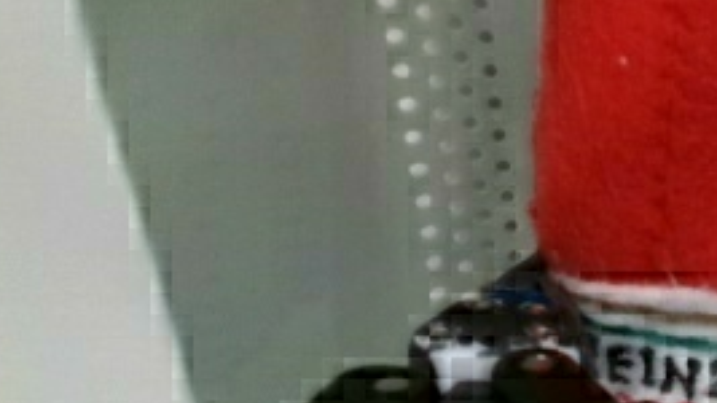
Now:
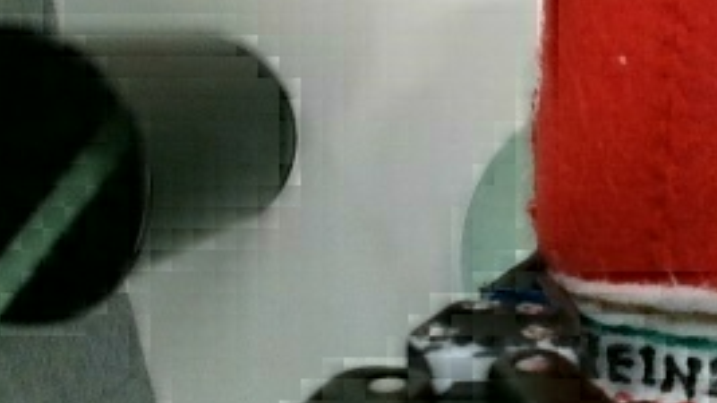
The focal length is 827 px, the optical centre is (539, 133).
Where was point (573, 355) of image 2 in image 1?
on the gripper
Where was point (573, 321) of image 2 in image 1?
on the gripper
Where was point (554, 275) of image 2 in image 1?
on the gripper
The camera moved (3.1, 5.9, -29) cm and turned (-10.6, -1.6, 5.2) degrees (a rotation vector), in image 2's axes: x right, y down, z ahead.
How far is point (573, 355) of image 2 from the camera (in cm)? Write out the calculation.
Match in image 1: it moves with the camera, so can't triangulate
Depth ≈ 11.6 cm
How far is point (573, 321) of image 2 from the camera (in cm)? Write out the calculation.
Match in image 1: it moves with the camera, so can't triangulate
Depth ≈ 12.8 cm
